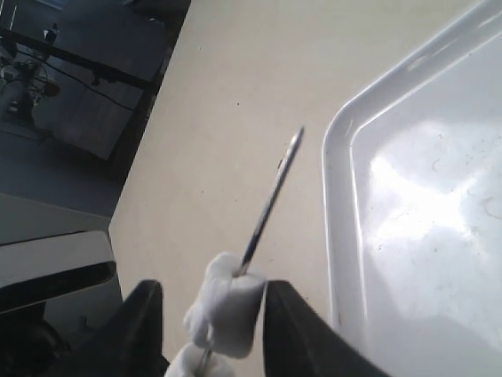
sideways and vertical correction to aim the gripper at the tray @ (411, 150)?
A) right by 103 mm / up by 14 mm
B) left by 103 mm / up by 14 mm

A

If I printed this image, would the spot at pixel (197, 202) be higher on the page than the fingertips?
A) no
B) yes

B

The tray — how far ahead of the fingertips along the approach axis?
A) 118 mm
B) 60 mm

A

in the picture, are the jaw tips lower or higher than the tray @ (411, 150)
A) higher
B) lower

B

